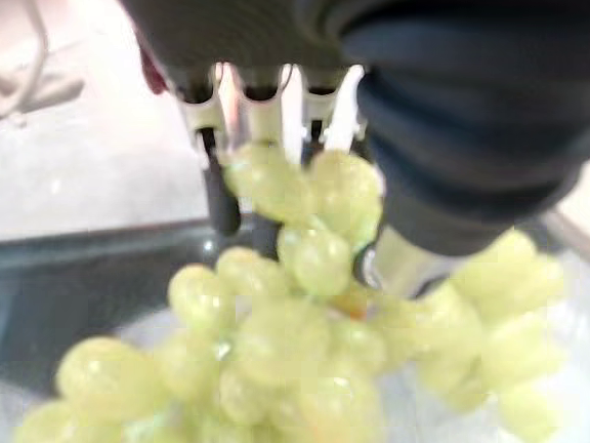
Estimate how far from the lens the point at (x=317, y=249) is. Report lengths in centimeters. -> 10.3
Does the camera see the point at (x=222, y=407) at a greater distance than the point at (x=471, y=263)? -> Nope.
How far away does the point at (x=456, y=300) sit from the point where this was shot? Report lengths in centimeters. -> 13.5
